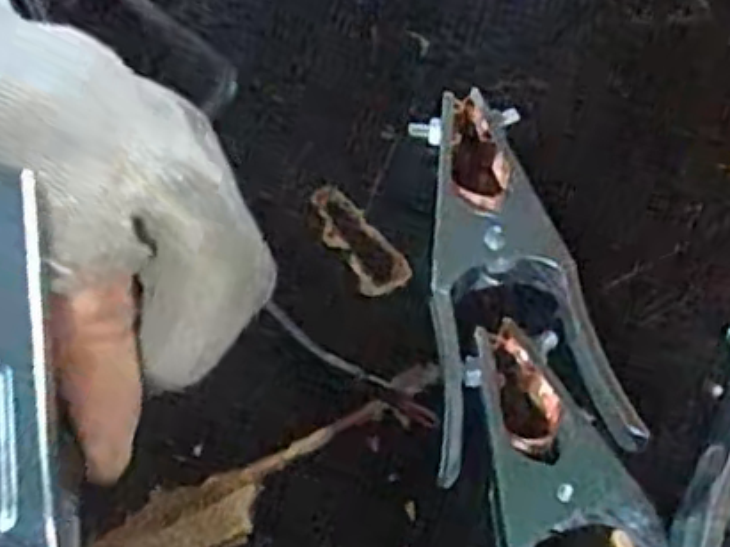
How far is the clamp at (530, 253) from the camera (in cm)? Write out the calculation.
Opposite edges: (447, 92), (643, 448)
Physical size ~ 16.6 cm
Apparent size = sqrt((643 - 447)**2 + (448 - 92)**2) = 406 px
Focal length ~ 1000 px
Depth = focal length * physical size / apparent size = 1000 * 16.6 / 406 = 40.9 cm
